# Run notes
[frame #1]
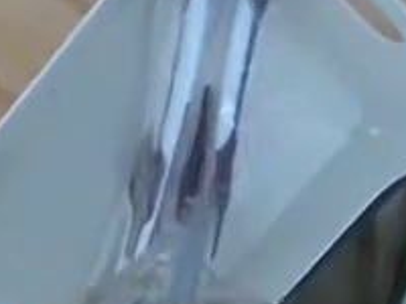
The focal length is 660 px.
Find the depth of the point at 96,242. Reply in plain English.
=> Seen from the camera, the point at 96,242 lies at a depth of 12.6 in.
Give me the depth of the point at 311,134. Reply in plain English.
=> Looking through the camera, the point at 311,134 is about 13.2 in away.
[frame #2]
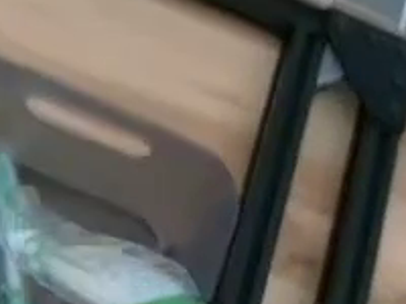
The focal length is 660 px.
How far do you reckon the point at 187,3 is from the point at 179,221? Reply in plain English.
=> Measured point to point, the point at 187,3 and the point at 179,221 are 5.4 in apart.
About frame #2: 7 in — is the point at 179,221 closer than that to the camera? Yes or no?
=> No.
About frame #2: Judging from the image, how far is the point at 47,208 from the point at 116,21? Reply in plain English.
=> The 3D distance between the point at 47,208 and the point at 116,21 comes to 4.7 in.
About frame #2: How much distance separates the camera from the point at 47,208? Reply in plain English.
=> Looking through the camera, the point at 47,208 is about 12.8 in away.
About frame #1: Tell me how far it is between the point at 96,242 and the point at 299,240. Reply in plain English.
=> The real-world distance between the point at 96,242 and the point at 299,240 is approximately 3.9 in.
